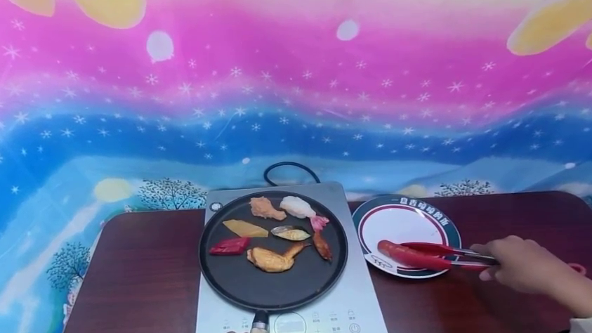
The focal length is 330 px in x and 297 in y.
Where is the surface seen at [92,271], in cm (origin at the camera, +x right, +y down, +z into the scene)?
(-37.4, 21.4, 56.6)

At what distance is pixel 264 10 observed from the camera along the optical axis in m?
0.433

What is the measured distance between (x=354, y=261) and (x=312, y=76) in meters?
0.332

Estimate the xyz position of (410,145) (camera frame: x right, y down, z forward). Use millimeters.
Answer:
(197, -39, 593)

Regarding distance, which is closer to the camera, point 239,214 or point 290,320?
point 290,320

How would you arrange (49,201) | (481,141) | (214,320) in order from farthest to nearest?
(481,141), (49,201), (214,320)

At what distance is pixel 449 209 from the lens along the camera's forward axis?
3.051 ft

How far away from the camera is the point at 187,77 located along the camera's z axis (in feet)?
1.553

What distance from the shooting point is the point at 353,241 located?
22.26 inches

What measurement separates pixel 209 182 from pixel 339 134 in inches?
10.78

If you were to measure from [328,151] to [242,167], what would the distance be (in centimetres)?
16.7

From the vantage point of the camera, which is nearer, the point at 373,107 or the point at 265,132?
the point at 373,107

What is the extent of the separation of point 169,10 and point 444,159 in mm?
526

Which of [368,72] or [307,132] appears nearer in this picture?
[368,72]

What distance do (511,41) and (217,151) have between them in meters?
0.442

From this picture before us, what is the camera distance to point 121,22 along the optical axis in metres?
0.386

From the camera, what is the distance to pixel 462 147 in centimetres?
60.7

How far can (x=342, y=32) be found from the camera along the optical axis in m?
0.441

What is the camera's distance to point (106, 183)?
2.034 ft

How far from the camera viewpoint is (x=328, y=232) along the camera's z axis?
1.904 ft

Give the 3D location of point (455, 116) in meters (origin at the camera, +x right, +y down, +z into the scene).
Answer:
(0.244, -0.083, 0.537)

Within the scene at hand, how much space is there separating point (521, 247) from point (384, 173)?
0.910ft

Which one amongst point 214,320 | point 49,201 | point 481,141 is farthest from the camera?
point 481,141
